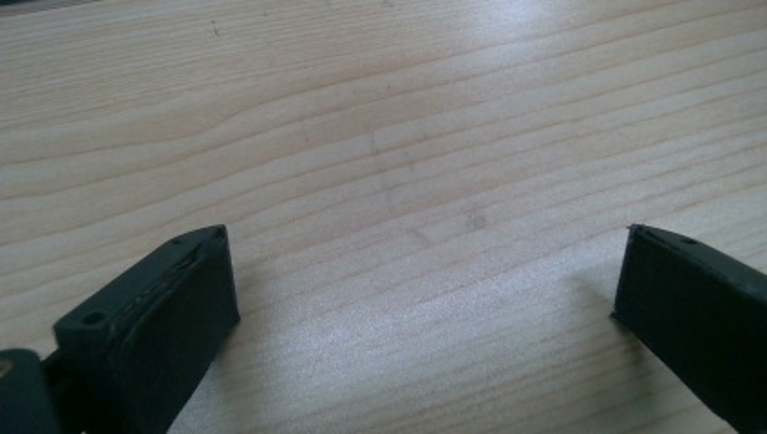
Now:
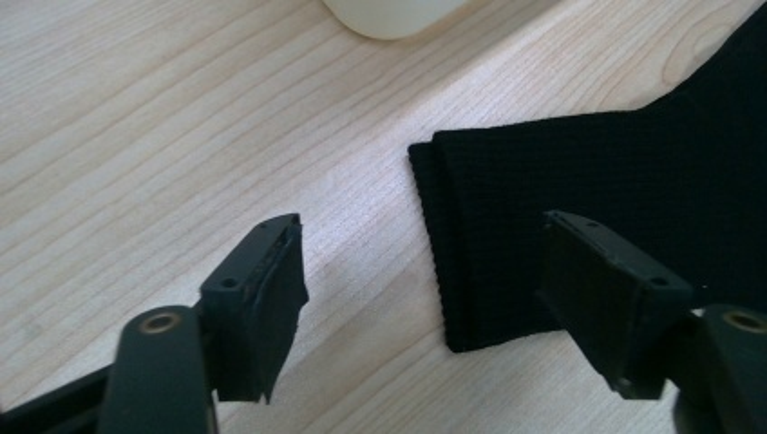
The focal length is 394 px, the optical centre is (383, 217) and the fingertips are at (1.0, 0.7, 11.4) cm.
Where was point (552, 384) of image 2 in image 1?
out of view
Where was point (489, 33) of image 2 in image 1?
out of view
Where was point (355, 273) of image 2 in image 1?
out of view
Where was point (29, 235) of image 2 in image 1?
[478, 125]
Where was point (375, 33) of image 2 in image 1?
out of view
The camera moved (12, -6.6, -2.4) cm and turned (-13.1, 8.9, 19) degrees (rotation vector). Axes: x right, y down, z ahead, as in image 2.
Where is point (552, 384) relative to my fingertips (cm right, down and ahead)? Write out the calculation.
Match in image 1: out of view, so can't triangulate
Depth ≈ 13.1 cm
Right of the camera = (x - centre x) · depth / focal length = (552 - 383) · 13.1 / 394 = 5.6 cm
Down from the camera = (y - centre y) · depth / focal length = (384 - 217) · 13.1 / 394 = 5.6 cm
From the fingertips = (right, down, depth) - fingertips = (5.6, 5.6, 13.1) - (1.0, 0.7, 11.4) = (4.6, 4.9, 1.7) cm
Is that point where the fingertips would close? no
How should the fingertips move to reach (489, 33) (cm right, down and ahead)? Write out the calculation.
Match in image 1: out of view, so can't triangulate
Depth ≈ 16.3 cm
Right of the camera = (x - centre x) · depth / focal length = (489 - 383) · 16.3 / 394 = 4.4 cm
Down from the camera = (y - centre y) · depth / focal length = (33 - 217) · 16.3 / 394 = -7.6 cm
From the fingertips = (right, down, depth) - fingertips = (4.4, -7.6, 16.3) - (1.0, 0.7, 11.4) = (3.4, -8.3, 4.9) cm
Is that point where the fingertips would close? no
